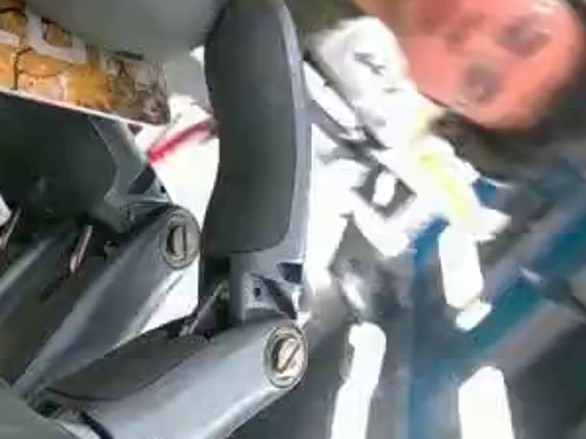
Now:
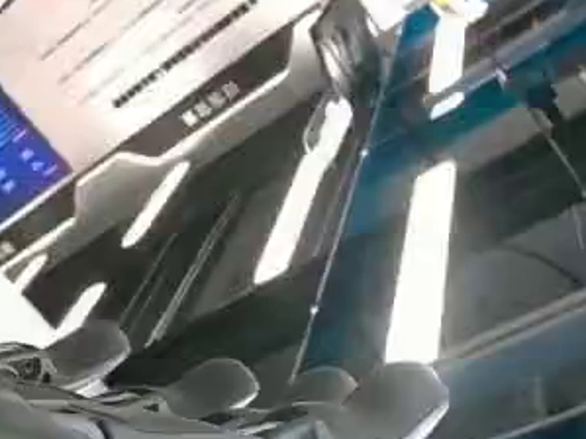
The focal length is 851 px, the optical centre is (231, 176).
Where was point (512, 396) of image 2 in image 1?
out of view
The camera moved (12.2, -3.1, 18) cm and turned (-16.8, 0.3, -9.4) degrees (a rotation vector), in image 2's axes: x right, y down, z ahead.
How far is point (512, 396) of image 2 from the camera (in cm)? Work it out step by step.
Match in image 1: out of view, so can't triangulate
Estimated depth ≈ 236.0 cm
